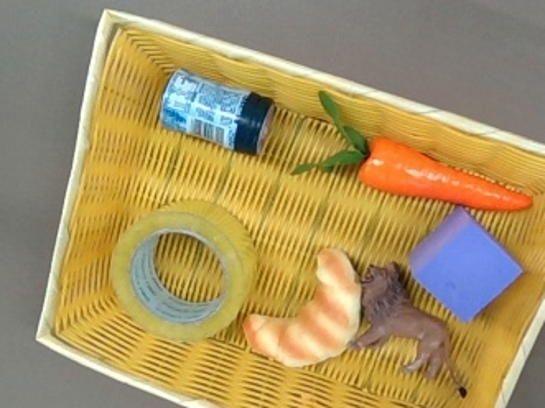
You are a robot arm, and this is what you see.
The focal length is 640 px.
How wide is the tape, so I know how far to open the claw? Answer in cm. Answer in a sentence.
The estimated width of the tape is 11.9 centimeters.
